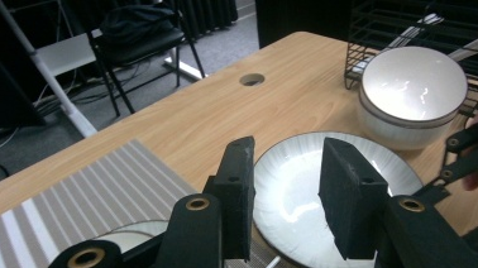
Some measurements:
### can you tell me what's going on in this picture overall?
a black two-fingered gripper is reaching over a light wooden table with some white dishes, a striped cloth and a black wire rack on it. behind the table there's a dark folding chair on a grey floor, with black curtains in the background.

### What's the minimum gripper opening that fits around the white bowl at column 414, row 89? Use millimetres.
115

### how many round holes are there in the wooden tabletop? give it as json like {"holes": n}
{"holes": 1}

